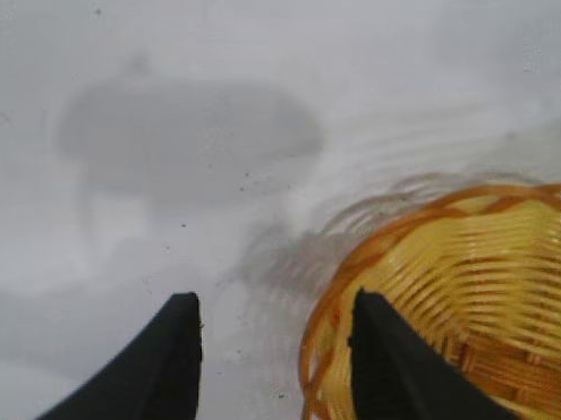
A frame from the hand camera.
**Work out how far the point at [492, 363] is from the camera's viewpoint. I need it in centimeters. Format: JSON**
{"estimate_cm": 19.0}

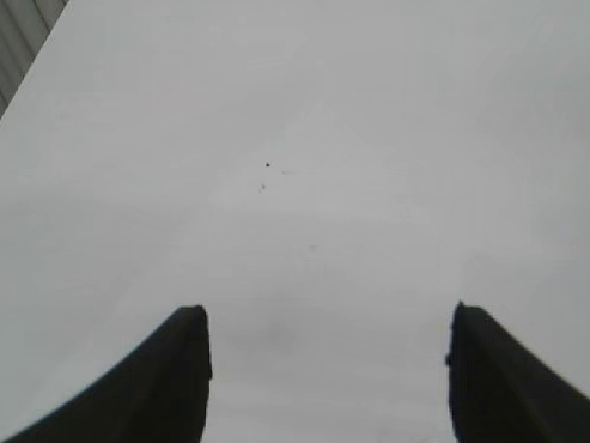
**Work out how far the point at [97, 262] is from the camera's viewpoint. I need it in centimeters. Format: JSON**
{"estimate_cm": 41.3}

